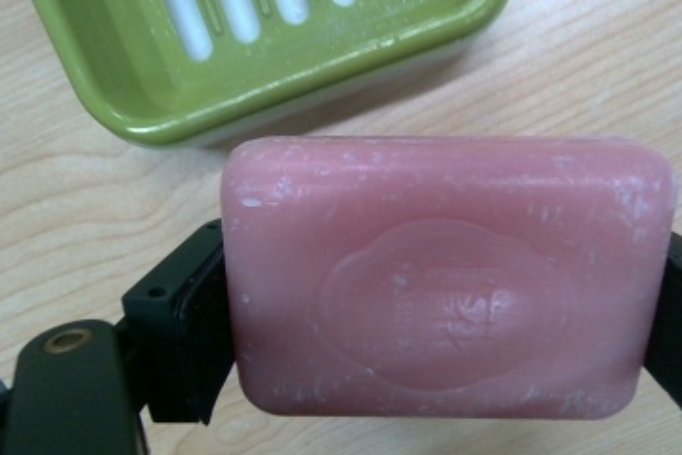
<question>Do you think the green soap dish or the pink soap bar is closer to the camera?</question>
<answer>the pink soap bar</answer>
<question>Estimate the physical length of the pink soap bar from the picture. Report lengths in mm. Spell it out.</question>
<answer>seventy-three millimetres</answer>
